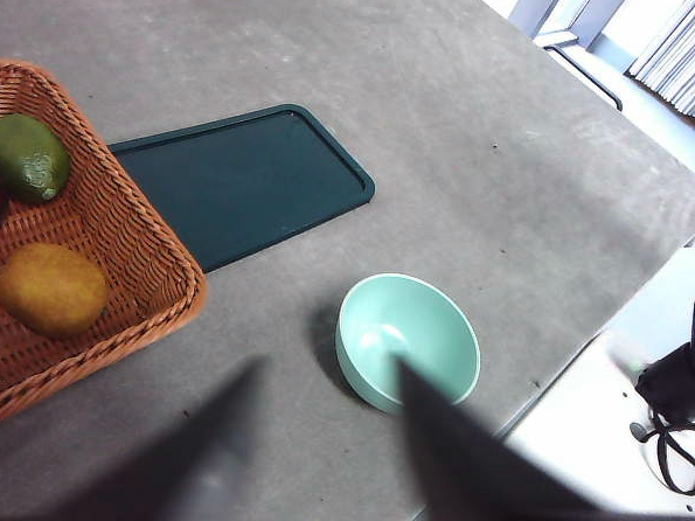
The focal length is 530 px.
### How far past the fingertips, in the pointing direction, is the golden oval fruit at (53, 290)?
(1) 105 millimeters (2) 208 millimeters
2

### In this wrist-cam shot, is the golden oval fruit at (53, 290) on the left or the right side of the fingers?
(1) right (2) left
2

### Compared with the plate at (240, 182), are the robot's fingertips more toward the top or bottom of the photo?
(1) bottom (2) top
1

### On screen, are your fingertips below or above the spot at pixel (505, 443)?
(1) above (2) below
1

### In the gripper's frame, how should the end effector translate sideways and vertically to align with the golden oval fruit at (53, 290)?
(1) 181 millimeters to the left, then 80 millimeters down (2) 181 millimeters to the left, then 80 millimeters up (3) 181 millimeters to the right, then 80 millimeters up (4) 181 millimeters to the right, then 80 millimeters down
1

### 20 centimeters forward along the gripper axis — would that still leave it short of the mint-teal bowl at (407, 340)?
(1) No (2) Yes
2

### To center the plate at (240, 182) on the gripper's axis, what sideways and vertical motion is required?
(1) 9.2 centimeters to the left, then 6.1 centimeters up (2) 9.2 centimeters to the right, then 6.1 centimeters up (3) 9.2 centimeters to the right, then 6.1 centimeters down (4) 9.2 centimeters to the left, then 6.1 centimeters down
4

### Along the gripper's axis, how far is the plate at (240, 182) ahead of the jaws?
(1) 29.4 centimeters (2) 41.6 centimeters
2

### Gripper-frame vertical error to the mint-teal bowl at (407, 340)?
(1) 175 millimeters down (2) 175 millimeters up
1

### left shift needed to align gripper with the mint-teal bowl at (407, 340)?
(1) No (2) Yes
1

